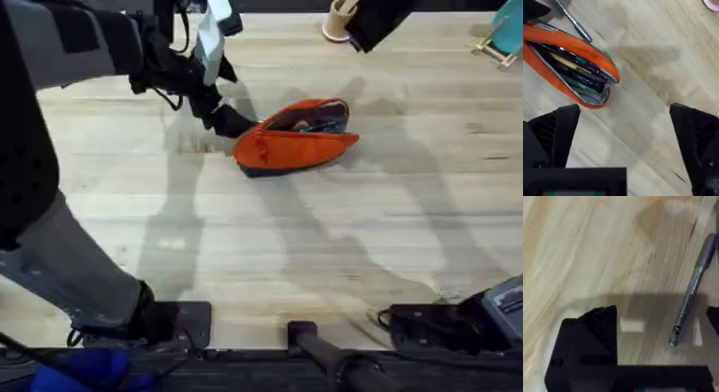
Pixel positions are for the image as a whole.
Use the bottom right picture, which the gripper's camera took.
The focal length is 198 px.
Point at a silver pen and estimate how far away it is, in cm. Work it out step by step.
Position in the image: (692, 294)
Edge pixels: (670, 345), (714, 233)
Apparent size = √((714 - 670)² + (345 - 233)²) = 120 px
Physical size ≈ 14.5 cm
Distance from the camera = focal length × physical size / apparent size = 198 × 14.5 / 120 = 23.9 cm
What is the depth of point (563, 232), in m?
0.275
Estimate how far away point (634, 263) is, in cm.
25.5
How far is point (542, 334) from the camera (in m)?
0.257
